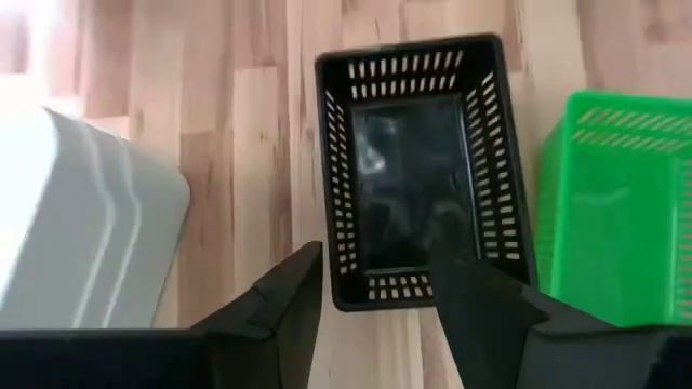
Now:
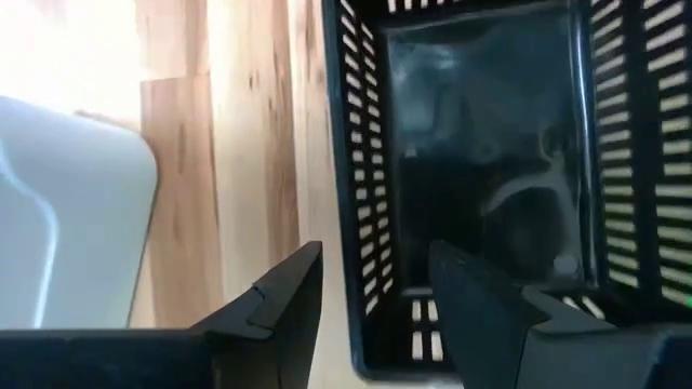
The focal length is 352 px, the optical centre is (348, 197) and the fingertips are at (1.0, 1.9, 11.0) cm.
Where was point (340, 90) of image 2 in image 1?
[326, 141]
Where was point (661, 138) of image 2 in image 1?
[497, 171]
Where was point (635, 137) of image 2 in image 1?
[489, 171]
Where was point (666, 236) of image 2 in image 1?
[506, 234]
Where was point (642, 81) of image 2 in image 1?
[488, 141]
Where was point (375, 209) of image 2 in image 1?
[345, 218]
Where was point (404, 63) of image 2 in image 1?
[363, 128]
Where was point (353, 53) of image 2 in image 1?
[332, 121]
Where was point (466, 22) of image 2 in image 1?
[400, 106]
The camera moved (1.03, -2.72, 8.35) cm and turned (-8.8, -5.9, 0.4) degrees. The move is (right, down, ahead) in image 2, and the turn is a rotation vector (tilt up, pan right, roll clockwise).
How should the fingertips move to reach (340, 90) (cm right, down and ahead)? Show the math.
Same point in image 1: (326, 141)
Lens distortion: small
Corrected for the turn = (326, 141) rotated by (8.8, 5.9, -0.4) degrees = (362, 84)
Parallax in x = 362 - 340 = 22 px
Pixels from centre = 362 - 348 = 14 px
Depth = (focal length · move right - pixels from centre · move ahead) / parallax = (352 · 1.03 - 14 · 8.35) / 22 = (362.56 - 116.9) / 22 = 245.66 / 22 = 11.2 cm
Right of the camera = (x - centre x) · depth / focal length = (340 - 348) · 11.2 / 352 = -0.3 cm
Down from the camera = (y - centre y) · depth / focal length = (90 - 197) · 11.2 / 352 = -3.4 cm
Offset = (right, down, depth) - fingertips = (-0.3, -3.4, 11.2) - (1.0, 1.9, 11.0) = (-1.3, -5.3, 0.2) cm
Between the fingers? no
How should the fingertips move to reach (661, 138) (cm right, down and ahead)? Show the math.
Same point in image 1: (497, 171)
Lens distortion: small
Corrected for the turn = (497, 171) rotated by (8.8, 5.9, -0.4) degrees = (546, 111)
Parallax in x = 546 - 661 = -115 px
Pixels from centre = 546 - 348 = 198 px
Depth = (focal length · move right - pixels from centre · move ahead) / parallax = (352 · 1.03 - 198 · 8.35) / (-115) = (362.56 - 1653.3) / (-115) = -1290.74 / (-115) = 11.2 cm
Right of the camera = (x - centre x) · depth / focal length = (661 - 348) · 11.2 / 352 = 10.0 cm
Down from the camera = (y - centre y) · depth / focal length = (138 - 197) · 11.2 / 352 = -1.9 cm
Offset = (right, down, depth) - fingertips = (10.0, -1.9, 11.2) - (1.0, 1.9, 11.0) = (9.0, -3.8, 0.2) cm
Between the fingers? no
